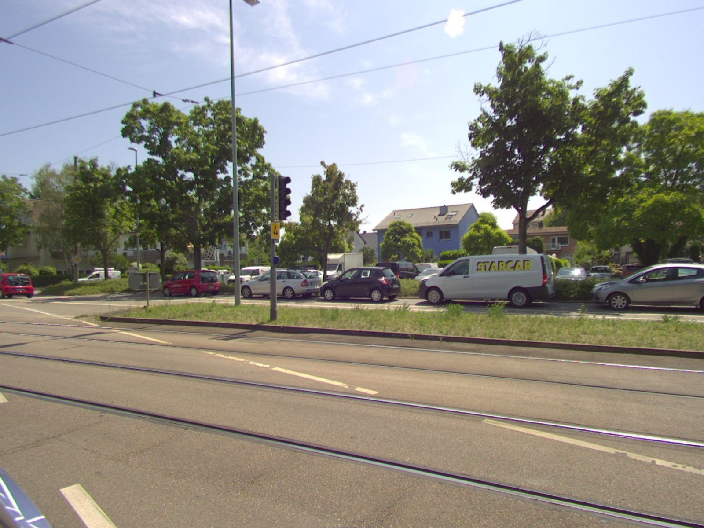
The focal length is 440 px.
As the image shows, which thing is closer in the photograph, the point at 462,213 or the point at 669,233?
the point at 669,233

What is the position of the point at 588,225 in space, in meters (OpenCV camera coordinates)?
(19.54, -3.10, 36.45)

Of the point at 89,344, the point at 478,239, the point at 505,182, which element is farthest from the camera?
the point at 478,239

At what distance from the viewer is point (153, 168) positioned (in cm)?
2570

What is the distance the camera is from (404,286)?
21.1m

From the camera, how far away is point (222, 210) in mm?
29283

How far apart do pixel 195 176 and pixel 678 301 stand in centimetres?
2378

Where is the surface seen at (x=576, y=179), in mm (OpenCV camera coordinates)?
(8710, -3192, 17115)

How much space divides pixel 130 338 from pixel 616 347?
9693mm

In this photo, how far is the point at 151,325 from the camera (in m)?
11.9

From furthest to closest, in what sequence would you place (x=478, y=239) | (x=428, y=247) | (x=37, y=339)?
(x=428, y=247)
(x=478, y=239)
(x=37, y=339)

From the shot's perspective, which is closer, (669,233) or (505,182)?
(505,182)

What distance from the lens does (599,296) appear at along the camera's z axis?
1490 centimetres

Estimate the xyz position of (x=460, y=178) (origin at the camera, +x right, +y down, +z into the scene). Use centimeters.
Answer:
(480, -368, 1947)

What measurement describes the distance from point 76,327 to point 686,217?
3506 cm

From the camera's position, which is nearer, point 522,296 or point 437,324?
point 437,324

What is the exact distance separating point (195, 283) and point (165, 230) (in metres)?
6.24

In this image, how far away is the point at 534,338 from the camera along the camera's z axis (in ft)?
26.1

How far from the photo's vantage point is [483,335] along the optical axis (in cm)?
838

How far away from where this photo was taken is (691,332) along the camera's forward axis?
25.8 ft

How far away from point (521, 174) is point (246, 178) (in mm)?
20283

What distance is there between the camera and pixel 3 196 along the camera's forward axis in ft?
143

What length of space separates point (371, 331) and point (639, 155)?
3665 centimetres
